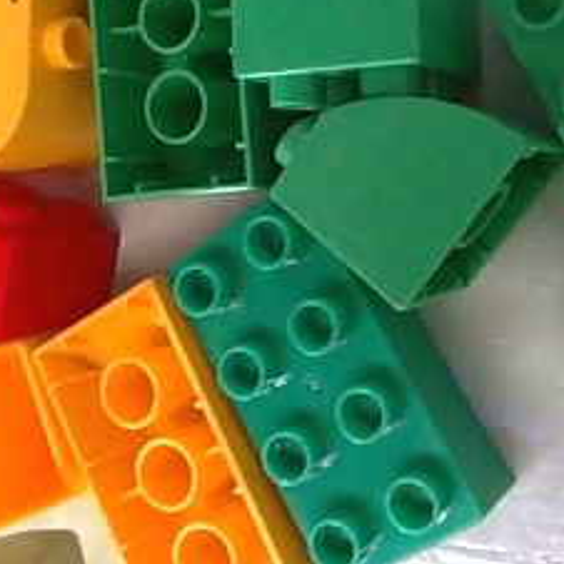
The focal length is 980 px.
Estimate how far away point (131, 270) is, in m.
0.20
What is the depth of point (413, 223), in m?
0.14
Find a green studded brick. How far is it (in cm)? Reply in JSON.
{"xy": [338, 393], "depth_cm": 16.1}
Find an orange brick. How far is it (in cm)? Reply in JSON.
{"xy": [175, 475], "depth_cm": 17.5}
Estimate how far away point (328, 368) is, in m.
0.16
